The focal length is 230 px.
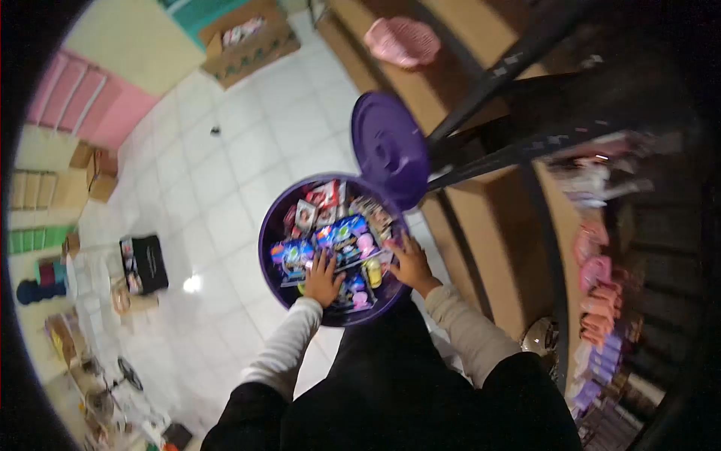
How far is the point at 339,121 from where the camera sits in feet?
3.61

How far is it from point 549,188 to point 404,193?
1.979 feet

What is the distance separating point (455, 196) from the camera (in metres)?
0.69

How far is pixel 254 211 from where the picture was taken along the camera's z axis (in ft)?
3.84

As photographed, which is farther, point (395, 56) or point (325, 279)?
point (395, 56)

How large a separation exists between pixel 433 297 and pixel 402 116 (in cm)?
59.7

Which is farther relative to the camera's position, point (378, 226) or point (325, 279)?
point (378, 226)

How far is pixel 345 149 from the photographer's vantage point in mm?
1122

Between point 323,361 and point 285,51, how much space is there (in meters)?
1.73

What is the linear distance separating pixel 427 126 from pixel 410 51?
33.6 centimetres

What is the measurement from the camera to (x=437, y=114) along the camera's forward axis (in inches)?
25.92

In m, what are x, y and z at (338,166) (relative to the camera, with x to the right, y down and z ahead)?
(-0.121, -0.343, 1.149)

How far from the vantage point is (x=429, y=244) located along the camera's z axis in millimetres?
1123

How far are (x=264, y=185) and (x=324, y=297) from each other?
883 millimetres

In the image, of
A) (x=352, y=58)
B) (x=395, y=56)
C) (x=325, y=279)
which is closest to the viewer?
(x=325, y=279)

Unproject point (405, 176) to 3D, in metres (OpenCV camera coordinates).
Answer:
(0.165, -0.217, 0.857)

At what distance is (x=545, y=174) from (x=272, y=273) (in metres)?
0.81

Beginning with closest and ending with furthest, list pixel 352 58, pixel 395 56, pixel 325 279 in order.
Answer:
pixel 325 279, pixel 395 56, pixel 352 58

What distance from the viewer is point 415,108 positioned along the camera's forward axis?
63.6cm

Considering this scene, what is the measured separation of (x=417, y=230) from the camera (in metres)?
1.13

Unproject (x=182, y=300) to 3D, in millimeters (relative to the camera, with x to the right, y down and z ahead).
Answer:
(-1158, 432, 1111)

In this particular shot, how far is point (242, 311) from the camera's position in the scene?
1.10 meters
